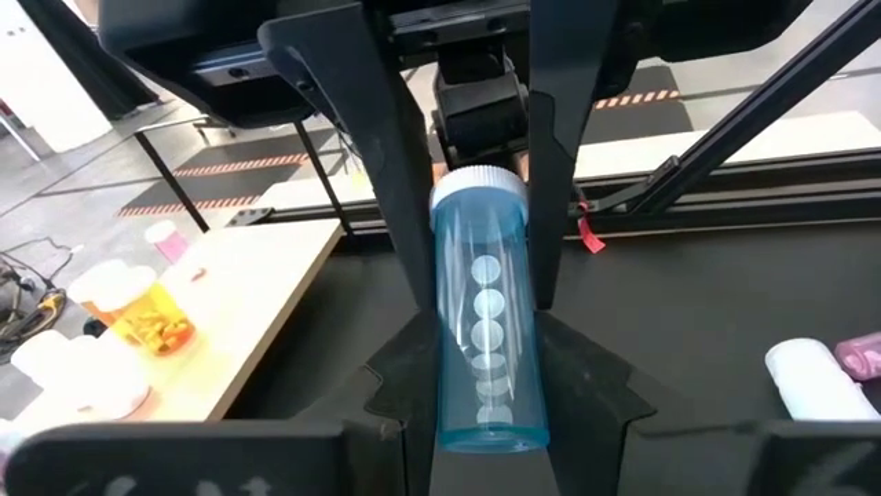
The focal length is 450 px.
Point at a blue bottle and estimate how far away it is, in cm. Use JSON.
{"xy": [490, 415], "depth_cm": 8.2}
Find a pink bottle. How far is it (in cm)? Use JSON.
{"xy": [858, 352], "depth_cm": 25.4}
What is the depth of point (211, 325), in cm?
39.2
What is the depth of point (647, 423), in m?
0.057
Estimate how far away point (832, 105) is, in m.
1.764
